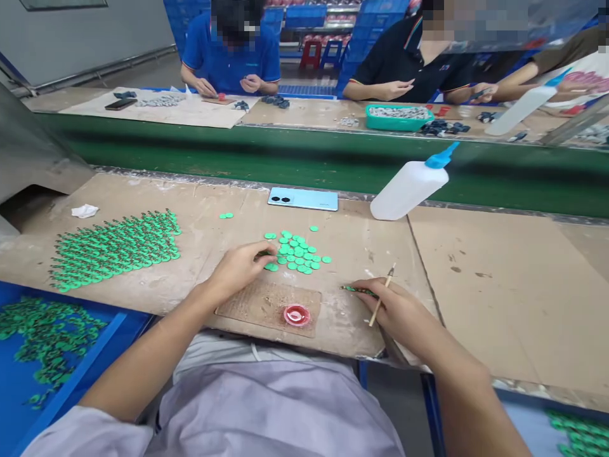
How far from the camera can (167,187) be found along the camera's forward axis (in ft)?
1.498

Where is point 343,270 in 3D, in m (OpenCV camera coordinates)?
(0.067, 0.103, 0.403)

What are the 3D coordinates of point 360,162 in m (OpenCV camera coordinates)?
(0.156, -0.257, 0.656)

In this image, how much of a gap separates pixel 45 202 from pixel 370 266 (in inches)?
30.36

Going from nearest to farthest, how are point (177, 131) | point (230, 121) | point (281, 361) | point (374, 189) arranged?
point (281, 361)
point (374, 189)
point (177, 131)
point (230, 121)

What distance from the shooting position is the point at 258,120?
0.759 metres

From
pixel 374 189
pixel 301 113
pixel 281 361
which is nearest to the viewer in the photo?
pixel 281 361

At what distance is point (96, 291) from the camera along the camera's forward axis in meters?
0.281

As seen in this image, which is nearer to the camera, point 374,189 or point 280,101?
point 374,189

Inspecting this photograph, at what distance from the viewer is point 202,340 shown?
41.8 centimetres

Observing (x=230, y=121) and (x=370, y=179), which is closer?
(x=370, y=179)

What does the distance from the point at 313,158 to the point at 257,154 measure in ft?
0.559

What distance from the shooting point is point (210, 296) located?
26.0 cm

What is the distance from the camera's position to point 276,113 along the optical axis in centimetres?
82.6

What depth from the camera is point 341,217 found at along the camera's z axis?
1.604 ft

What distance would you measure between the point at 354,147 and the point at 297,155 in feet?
0.638

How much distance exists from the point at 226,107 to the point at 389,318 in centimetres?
109.0

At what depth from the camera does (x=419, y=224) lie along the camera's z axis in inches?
20.17

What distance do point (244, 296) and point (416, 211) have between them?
1.493 feet

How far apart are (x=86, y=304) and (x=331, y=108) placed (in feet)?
4.161

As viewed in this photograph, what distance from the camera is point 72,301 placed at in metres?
0.412

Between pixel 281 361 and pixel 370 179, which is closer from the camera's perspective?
pixel 281 361

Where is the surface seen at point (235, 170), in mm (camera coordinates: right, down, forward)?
(-195, -216, 539)
